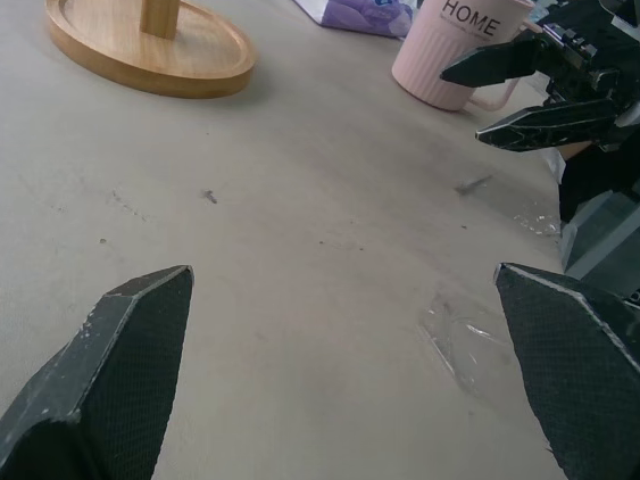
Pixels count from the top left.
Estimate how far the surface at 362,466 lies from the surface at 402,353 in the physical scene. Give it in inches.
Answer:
~2.1 inches
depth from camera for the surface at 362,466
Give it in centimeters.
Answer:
~13.8 centimeters
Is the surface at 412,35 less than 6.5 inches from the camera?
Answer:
no
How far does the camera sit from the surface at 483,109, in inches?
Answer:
~17.9 inches
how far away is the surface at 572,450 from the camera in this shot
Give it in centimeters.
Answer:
~7.4 centimeters
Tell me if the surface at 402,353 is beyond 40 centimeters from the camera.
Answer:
no
